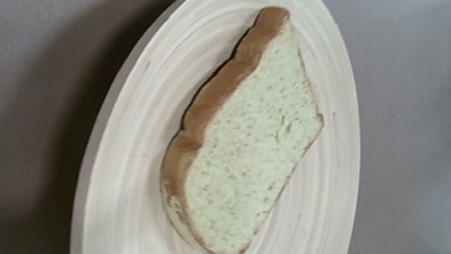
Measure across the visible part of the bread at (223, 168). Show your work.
True size ~ 14.5 cm
Edges: (182, 236), (298, 47)
Apparent size = sqrt((298 - 182)**2 + (236 - 47)**2) = 222 px
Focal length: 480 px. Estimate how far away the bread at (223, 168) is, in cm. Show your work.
Depth = focal length * true size / apparent size = 480 * 14.5 / 222 = 31.4 cm
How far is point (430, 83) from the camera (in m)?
0.719
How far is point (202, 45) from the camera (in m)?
0.277
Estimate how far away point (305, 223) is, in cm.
40.7
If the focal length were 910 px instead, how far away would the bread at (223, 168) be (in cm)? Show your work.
Depth = focal length * true size / apparent size = 910 * 14.5 / 222 = 59.4 cm
